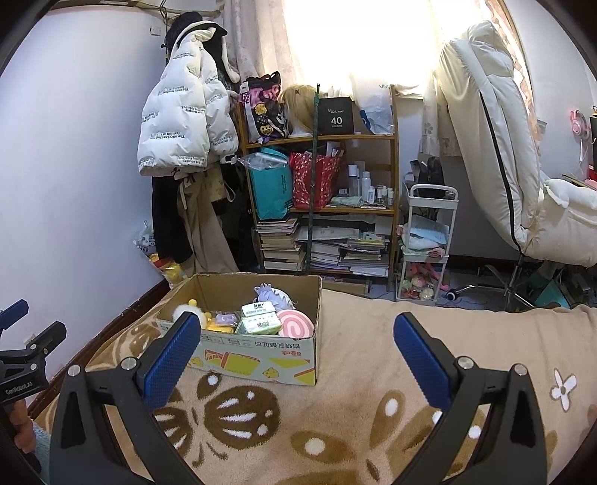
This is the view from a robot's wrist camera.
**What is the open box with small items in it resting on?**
A tan blanket with a brown and white pattern

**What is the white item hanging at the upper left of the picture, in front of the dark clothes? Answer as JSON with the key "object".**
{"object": "puffer jacket"}

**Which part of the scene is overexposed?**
The window

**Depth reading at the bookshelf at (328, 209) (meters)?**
I'd estimate 1.020 m.

